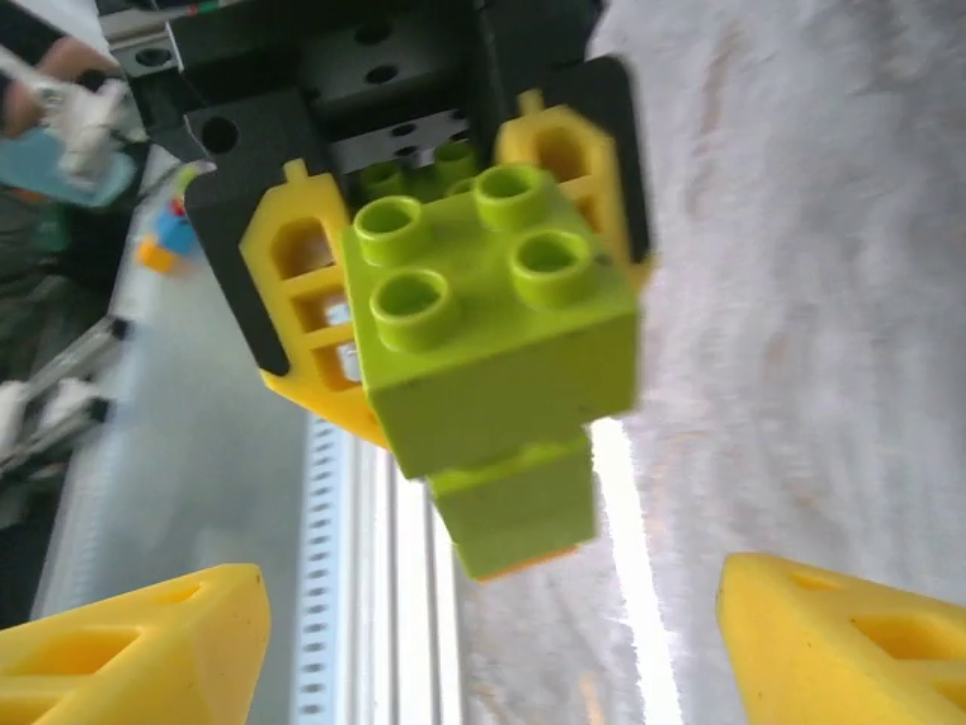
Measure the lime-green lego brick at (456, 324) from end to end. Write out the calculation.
Actual size ≈ 3.2 cm
Endpoints: (360, 351), (622, 279)
Apparent size = √((622 - 360)² + (351 - 279)²) = 272 px
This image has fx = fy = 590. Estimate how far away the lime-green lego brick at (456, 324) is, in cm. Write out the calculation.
Depth = focal length × actual size / apparent size = 590 × 3.2 / 272 = 6.9 cm
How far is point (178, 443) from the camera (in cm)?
56.5
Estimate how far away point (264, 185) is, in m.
0.10
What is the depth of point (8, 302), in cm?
319.9
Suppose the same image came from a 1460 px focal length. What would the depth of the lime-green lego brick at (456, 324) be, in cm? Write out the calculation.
Depth = focal length × actual size / apparent size = 1460 × 3.2 / 272 = 17.2 cm
